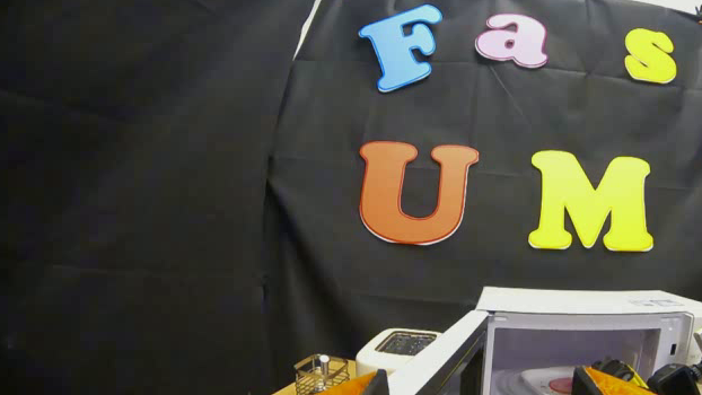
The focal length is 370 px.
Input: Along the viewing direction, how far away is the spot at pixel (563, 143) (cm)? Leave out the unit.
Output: 80.9
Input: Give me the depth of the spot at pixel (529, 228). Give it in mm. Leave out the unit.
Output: 797
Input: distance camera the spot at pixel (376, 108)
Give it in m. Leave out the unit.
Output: 1.022
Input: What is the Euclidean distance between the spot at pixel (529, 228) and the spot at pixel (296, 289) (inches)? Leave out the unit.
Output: 26.3
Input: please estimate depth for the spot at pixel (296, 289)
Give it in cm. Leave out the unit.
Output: 100.2
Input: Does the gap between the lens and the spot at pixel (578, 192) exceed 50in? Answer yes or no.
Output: No
